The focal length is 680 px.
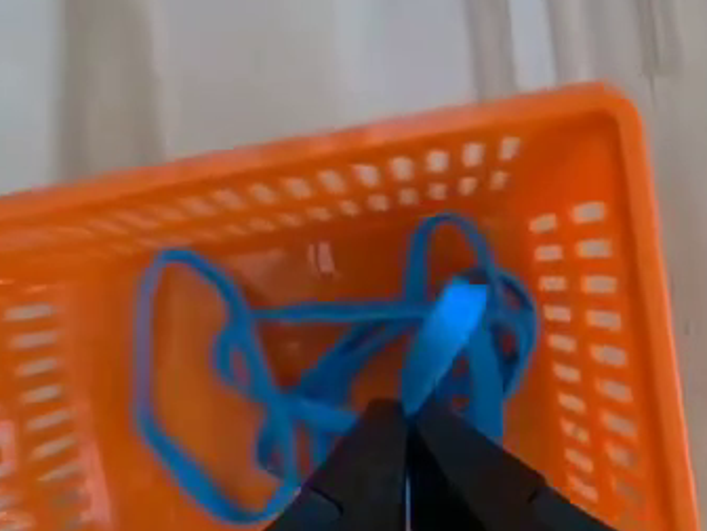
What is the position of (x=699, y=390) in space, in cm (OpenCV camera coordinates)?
(8.7, 3.2, 17.0)

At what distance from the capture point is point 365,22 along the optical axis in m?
0.177

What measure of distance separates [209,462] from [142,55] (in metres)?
0.109

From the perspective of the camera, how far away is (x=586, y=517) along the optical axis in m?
0.064

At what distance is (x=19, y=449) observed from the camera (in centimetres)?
16.1

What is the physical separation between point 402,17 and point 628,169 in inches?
3.24

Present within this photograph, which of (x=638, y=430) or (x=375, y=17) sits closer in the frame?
(x=638, y=430)

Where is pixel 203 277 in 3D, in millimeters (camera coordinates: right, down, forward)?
(-39, 3, 175)

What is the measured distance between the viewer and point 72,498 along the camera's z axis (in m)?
0.174

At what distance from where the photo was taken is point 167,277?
17.8cm

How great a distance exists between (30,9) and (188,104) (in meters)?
0.051

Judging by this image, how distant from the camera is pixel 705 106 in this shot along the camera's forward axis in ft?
0.554

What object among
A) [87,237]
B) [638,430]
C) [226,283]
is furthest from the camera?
[226,283]

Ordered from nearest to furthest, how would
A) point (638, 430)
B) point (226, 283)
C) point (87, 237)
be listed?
point (638, 430) < point (87, 237) < point (226, 283)

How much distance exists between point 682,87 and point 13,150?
0.174m

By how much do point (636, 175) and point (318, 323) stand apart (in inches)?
3.26

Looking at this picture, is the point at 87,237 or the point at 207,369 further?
the point at 207,369

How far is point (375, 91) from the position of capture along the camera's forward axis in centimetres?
17.7

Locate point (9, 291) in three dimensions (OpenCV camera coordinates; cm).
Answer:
(-8.4, 0.7, 16.5)

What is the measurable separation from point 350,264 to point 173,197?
56mm

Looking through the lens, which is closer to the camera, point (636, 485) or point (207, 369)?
point (636, 485)

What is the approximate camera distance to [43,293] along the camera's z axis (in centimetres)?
17.7

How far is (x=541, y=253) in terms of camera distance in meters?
0.162
